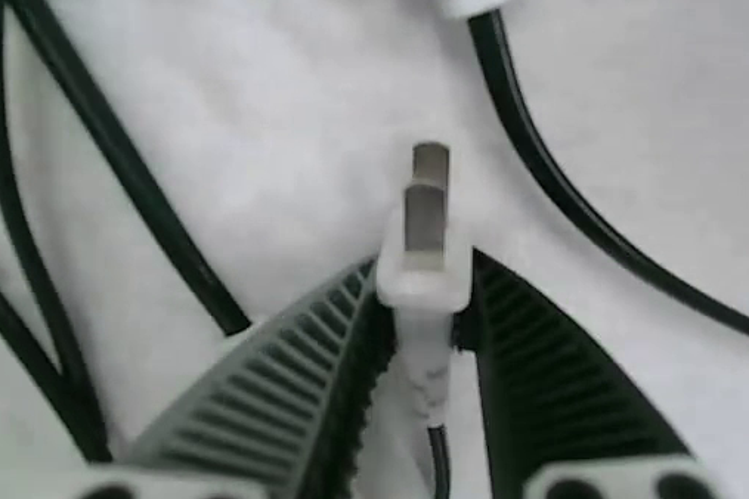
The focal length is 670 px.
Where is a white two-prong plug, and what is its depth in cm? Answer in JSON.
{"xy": [424, 265], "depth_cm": 10.7}
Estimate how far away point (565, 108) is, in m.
0.112
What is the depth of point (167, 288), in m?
0.130
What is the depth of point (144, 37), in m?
0.113
